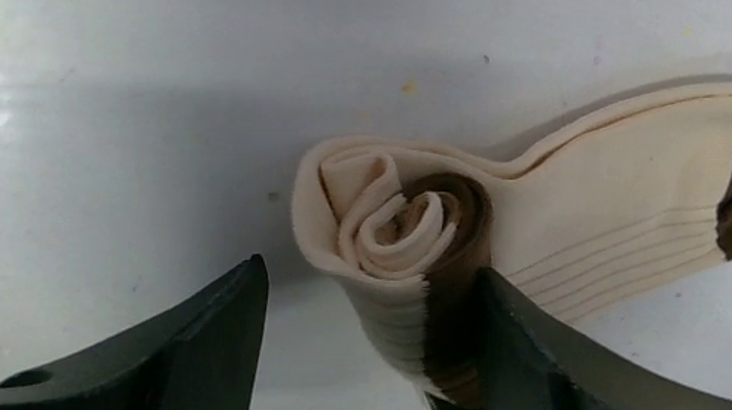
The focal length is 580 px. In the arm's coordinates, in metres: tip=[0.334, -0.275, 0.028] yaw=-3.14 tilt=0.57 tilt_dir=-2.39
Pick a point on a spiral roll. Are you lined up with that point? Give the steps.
Spiral roll: pixel (400, 239)
Going straight down, the gripper lands at: (369, 276)
Error right in the image ≈ 0.006 m
Error up in the image ≈ 0.012 m
Image right, in the arm's axes = (cos(yaw), sin(yaw)) = (cos(-3.14), sin(-3.14)) = (-1.000, -0.002)
Image up, in the arm's axes = (-sin(yaw), cos(yaw)) = (0.002, -1.000)
Move = error right · image right + error up · image up = 0.006 · (-1.000, -0.002) + 0.012 · (0.002, -1.000) = (-0.006, -0.012) m
Goal = tip + move = (0.334, -0.275) + (-0.006, -0.012) = (0.328, -0.287) m
Distance to move = √((-0.006)² + (-0.012)²) = 0.013 m
Lined up (within 0.02 m)? 0.013 < 0.02, so yes
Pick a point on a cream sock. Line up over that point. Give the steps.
Cream sock: pixel (603, 219)
Going straight down, the gripper lands at: (369, 276)
Error right in the image ≈ 0.084 m
Error up in the image ≈ -0.006 m, ignoring height (the point only appears above the landing spot because of the viewpoint)
Image right, in the arm's axes = (cos(yaw), sin(yaw)) = (cos(-3.14), sin(-3.14)) = (-1.000, -0.002)
Image up, in the arm's axes = (-sin(yaw), cos(yaw)) = (0.002, -1.000)
Move = error right · image right + error up · image up = 0.084 · (-1.000, -0.002) + (-0.006) · (0.002, -1.000) = (-0.084, 0.006) m
Goal = tip + move = (0.334, -0.275) + (-0.084, 0.006) = (0.250, -0.269) m
Distance to move = √((-0.084)² + 0.006²) = 0.084 m
Lined up already (within 0.02 m)? 0.084 ≥ 0.02, so no
